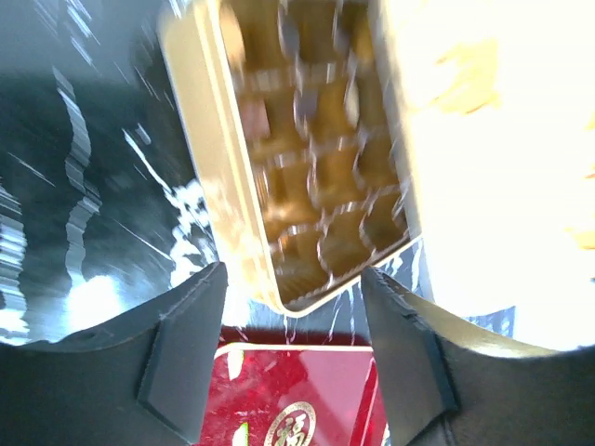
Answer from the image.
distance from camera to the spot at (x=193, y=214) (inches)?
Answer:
roughly 9 inches
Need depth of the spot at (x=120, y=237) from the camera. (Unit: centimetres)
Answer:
roughly 20 centimetres
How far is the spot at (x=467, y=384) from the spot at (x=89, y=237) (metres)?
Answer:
roughly 0.19 metres
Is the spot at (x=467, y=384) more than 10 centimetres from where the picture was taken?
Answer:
no
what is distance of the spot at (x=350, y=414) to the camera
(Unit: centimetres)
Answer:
roughly 36 centimetres
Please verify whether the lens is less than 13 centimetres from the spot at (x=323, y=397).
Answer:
no
